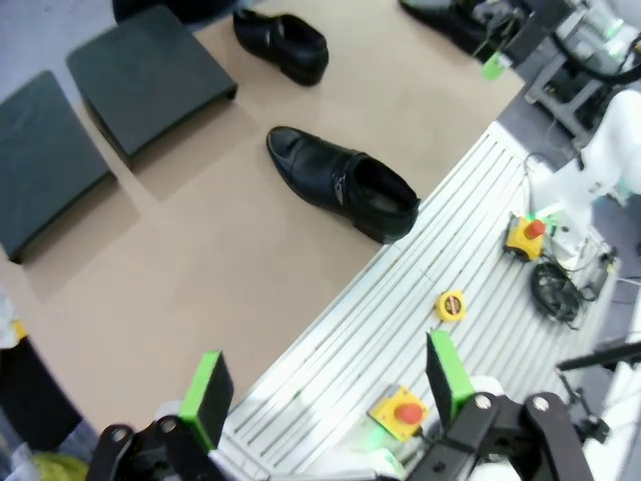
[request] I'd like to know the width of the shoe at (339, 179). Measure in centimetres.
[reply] 9.8
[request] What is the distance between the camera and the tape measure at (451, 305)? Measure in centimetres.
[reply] 69.3
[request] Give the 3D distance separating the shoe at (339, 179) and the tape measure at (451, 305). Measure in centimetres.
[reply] 36.6
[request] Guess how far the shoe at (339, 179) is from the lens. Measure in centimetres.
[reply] 50.8
